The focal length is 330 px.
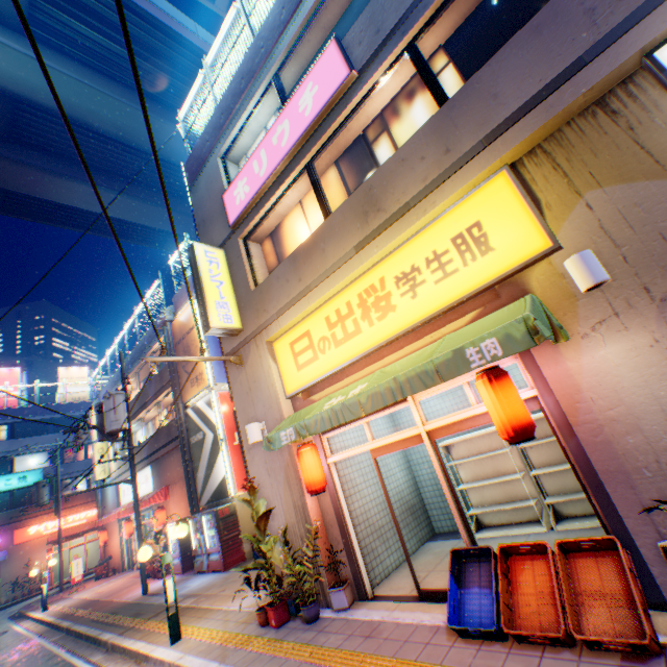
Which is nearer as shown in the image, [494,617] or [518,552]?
[494,617]

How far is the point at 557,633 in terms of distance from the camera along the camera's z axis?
11.0ft

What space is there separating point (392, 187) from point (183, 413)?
1452 centimetres

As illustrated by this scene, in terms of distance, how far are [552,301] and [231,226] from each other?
7.52 metres

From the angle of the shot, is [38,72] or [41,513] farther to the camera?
[41,513]

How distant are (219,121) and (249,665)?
12394 millimetres

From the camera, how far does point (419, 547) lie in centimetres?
768

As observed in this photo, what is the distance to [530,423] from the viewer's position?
4148 millimetres

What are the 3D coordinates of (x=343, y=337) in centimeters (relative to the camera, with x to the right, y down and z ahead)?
(19, 7, 638)

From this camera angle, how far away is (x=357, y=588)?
607 centimetres

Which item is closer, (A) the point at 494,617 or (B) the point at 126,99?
(A) the point at 494,617

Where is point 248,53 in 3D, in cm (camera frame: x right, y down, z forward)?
(-226, -743, 886)

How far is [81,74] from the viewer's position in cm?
1784

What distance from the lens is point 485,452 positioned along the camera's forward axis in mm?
7348

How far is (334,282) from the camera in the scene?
21.1ft

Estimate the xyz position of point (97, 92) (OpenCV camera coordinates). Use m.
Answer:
(-12.94, -13.23, 18.28)

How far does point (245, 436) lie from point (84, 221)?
95.1ft

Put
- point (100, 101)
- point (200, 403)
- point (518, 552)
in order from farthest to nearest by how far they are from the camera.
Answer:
point (100, 101), point (200, 403), point (518, 552)

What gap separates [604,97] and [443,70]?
2832 mm

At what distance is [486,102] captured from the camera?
183 inches

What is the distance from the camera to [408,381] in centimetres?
446

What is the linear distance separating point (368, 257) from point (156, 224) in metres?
27.9

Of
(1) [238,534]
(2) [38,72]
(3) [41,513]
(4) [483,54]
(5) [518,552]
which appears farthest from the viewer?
(3) [41,513]
